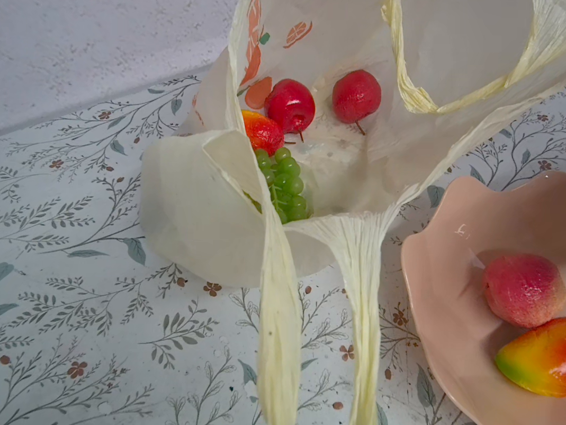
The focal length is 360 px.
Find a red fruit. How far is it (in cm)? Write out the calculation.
Pixel: (355, 91)
Edge pixels: (343, 77), (367, 115)
Apparent size = sqrt((367 - 343)^2 + (115 - 77)^2) = 45 px
True size ≈ 5.1 cm
Depth = focal length * true size / apparent size = 360 * 5.1 / 45 = 40.8 cm
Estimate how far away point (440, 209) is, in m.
0.321
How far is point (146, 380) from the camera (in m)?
0.289
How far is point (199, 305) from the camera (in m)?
0.324
